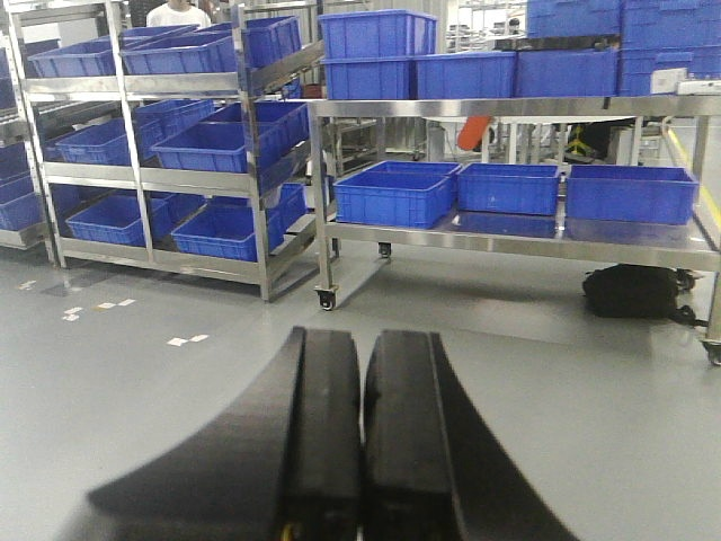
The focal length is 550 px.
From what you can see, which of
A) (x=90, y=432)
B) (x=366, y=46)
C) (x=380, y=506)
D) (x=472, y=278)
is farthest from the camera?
(x=472, y=278)

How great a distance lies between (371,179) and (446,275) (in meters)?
0.585

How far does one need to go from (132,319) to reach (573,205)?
6.036 feet

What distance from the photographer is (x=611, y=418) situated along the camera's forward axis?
1556 millimetres

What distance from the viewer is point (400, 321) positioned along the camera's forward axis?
86.09 inches

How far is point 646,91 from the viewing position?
1805 mm

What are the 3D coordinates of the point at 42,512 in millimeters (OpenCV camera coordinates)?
(-709, 628, 1310)

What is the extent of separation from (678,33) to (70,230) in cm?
276.5

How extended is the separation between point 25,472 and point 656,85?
214.6 centimetres

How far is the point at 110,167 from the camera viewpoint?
2.557 m

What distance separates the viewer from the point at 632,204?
2.096 m

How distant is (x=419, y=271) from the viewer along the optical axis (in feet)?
8.852

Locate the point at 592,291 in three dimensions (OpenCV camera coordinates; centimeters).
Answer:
(96.5, 18.4, 218.3)

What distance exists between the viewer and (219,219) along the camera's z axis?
8.921 feet

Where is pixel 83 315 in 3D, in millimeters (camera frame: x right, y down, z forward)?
(-1105, 299, 2369)

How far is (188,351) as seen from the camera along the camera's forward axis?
203.3 cm

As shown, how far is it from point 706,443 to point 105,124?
2810 mm

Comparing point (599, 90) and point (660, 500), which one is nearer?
point (660, 500)

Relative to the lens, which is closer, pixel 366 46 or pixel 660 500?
pixel 660 500

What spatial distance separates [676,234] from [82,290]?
249.0cm

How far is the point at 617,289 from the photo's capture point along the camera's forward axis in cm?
212.0

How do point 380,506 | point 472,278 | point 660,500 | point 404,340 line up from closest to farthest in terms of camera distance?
point 380,506 → point 404,340 → point 660,500 → point 472,278

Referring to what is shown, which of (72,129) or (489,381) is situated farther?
(72,129)
